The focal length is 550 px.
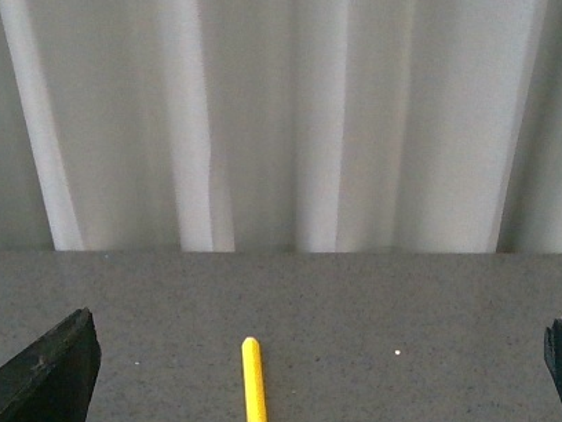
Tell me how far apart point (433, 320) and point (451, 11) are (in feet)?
0.99

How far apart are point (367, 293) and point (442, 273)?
9.5 cm

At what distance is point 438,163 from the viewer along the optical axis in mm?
619

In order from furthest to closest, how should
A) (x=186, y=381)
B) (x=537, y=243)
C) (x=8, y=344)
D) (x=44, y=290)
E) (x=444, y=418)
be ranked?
(x=537, y=243), (x=44, y=290), (x=8, y=344), (x=186, y=381), (x=444, y=418)

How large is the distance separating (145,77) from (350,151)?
0.23 metres

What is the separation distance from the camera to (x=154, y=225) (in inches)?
27.08

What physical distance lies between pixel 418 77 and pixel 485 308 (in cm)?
24.9

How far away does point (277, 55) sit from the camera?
0.57 metres

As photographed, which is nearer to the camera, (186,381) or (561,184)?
(186,381)

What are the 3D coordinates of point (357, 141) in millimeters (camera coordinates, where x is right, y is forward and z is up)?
(82, 589, 75)

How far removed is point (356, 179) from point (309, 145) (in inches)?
2.65

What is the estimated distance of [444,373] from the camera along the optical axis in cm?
48.4

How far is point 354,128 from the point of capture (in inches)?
22.74

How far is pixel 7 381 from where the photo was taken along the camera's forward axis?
3.05 inches

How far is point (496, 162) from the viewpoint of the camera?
59.1cm

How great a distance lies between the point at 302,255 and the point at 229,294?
0.355 feet

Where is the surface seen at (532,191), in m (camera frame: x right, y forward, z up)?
(0.292, 0.642, 0.023)

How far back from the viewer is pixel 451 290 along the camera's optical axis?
1.927 ft

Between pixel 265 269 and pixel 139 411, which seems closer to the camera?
pixel 139 411

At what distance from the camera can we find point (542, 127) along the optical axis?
601mm

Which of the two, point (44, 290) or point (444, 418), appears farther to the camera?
point (44, 290)

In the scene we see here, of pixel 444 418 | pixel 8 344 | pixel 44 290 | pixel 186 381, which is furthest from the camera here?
pixel 44 290

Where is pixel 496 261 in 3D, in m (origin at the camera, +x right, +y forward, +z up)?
(0.247, 0.634, -0.058)
